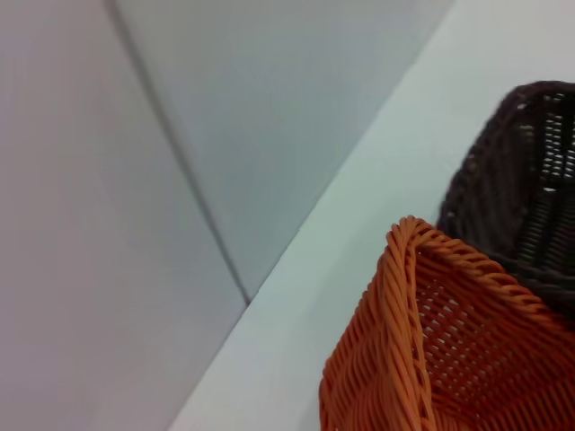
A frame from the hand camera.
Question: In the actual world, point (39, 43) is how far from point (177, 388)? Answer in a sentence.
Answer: Measured point to point, point (39, 43) and point (177, 388) are 27.1 centimetres apart.

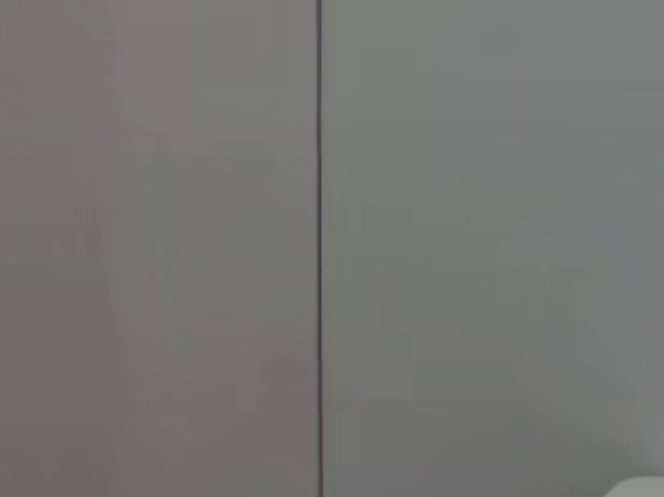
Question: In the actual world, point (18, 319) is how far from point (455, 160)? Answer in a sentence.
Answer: Measured point to point, point (18, 319) and point (455, 160) are 42.6 centimetres apart.

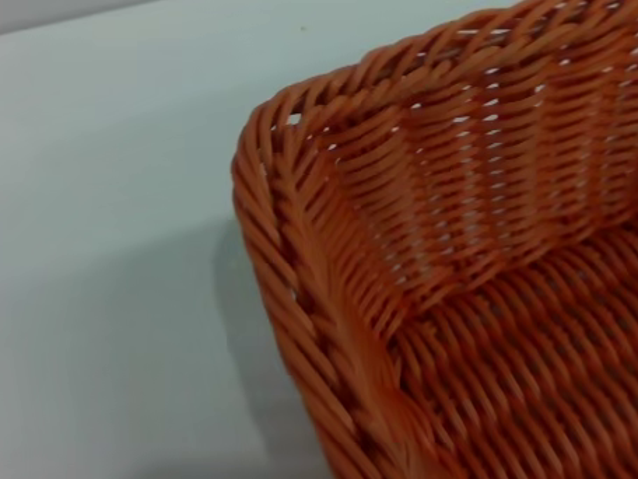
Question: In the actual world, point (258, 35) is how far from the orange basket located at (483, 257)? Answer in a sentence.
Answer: Measured point to point, point (258, 35) and the orange basket located at (483, 257) are 15.4 centimetres apart.

